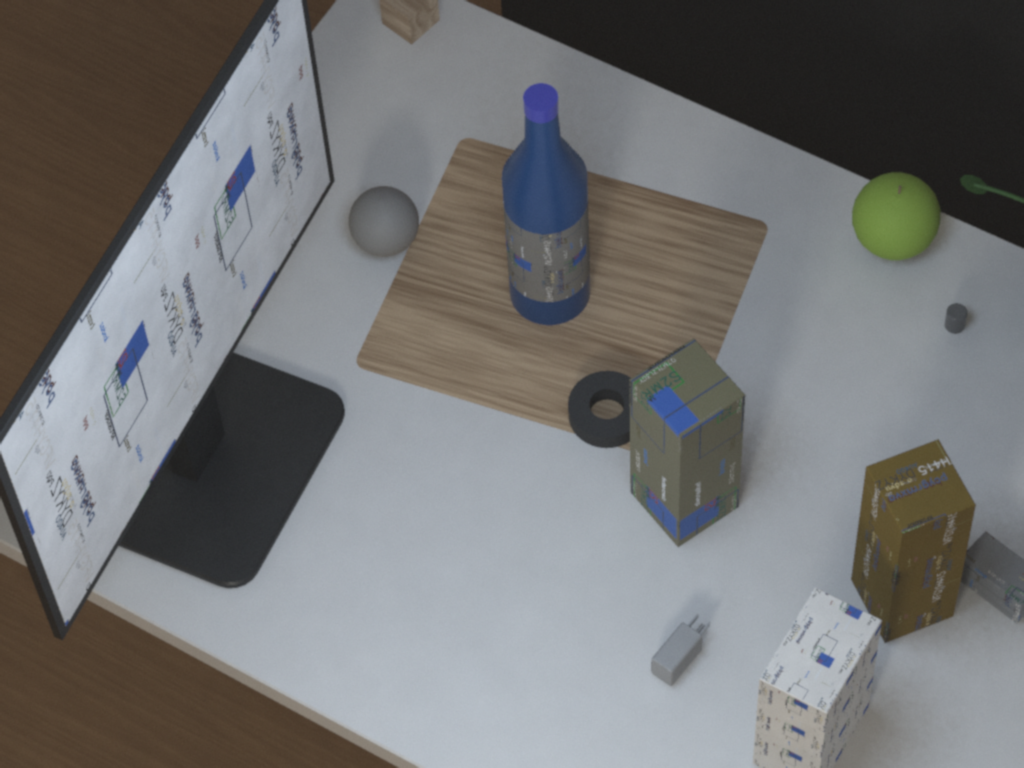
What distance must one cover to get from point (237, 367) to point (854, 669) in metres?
0.679

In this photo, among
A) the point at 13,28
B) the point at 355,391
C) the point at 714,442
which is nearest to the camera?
the point at 714,442

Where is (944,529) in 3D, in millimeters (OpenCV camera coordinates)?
(354, 119, 2378)

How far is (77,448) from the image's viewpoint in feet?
7.571

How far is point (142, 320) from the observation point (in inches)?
92.19

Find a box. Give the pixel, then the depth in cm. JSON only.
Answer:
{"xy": [686, 441], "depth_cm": 242.8}

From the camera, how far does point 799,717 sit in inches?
92.31

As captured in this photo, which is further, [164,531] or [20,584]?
[20,584]

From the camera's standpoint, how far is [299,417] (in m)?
2.654

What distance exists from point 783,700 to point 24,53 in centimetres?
174.0

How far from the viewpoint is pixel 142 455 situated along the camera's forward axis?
244.5 cm

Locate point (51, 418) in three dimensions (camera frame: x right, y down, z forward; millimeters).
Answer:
(-355, 27, 2238)

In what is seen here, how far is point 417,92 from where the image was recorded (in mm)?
2856

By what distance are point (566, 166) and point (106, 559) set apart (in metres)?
0.522

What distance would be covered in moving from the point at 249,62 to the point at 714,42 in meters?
0.943

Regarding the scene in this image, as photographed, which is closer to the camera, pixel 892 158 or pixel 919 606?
pixel 919 606

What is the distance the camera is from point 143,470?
2460 mm

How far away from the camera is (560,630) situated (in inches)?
100.09
